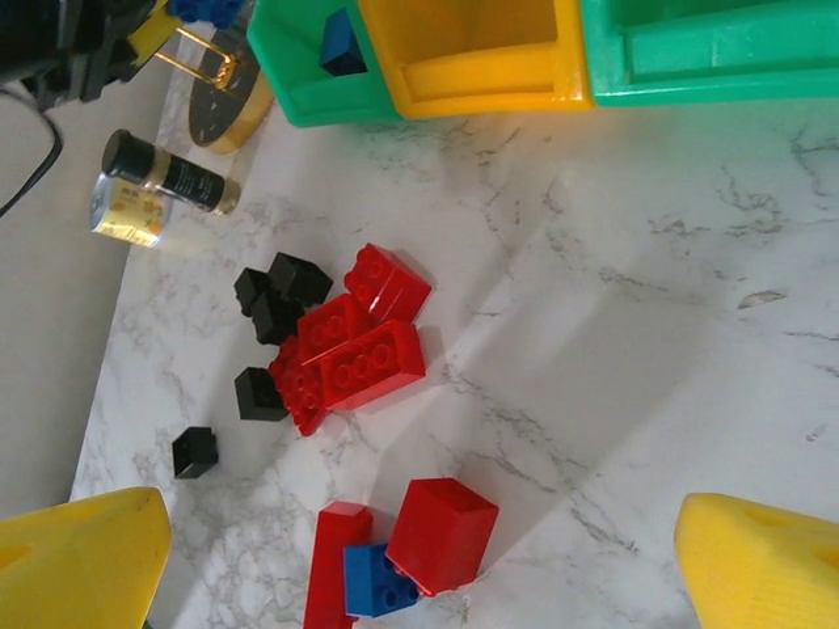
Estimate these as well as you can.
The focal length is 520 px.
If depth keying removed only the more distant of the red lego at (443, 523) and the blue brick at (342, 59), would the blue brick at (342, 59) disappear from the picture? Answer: yes
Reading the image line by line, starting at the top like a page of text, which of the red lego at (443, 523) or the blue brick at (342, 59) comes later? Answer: the red lego
